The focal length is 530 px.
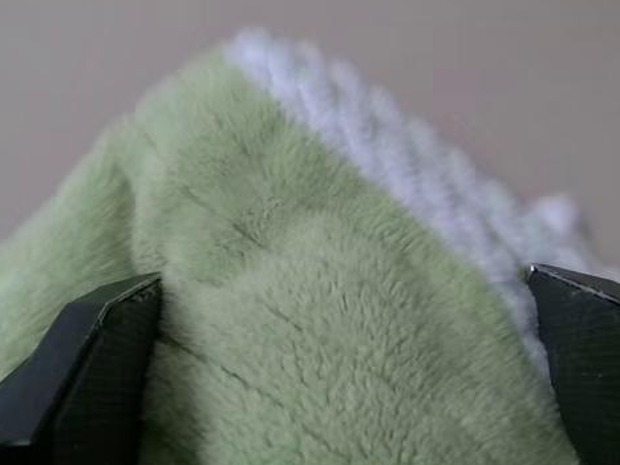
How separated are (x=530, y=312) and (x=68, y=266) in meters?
0.085

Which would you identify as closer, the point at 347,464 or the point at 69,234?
the point at 347,464

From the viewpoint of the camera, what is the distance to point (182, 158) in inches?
4.11

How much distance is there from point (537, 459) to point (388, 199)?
0.050 metres

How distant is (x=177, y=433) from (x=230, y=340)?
1.7 centimetres

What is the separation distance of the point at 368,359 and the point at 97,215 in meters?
0.060

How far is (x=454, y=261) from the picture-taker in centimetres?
9.4

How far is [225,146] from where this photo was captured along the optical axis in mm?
105

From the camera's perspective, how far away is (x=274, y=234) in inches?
3.81

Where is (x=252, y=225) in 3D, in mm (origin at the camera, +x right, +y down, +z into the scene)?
(-11, -1, 98)

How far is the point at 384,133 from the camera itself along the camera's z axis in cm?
10.9

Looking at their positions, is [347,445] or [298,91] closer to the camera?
[347,445]

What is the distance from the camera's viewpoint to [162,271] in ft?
0.322

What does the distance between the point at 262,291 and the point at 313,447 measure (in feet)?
0.092

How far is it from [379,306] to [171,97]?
2.59 inches

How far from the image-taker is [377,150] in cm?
10.6

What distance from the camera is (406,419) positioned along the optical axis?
2.93 inches

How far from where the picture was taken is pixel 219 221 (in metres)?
0.099

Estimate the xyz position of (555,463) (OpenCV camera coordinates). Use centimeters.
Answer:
(3.6, 3.4, 7.6)

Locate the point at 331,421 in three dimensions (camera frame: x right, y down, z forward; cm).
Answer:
(0.3, 2.7, 7.3)
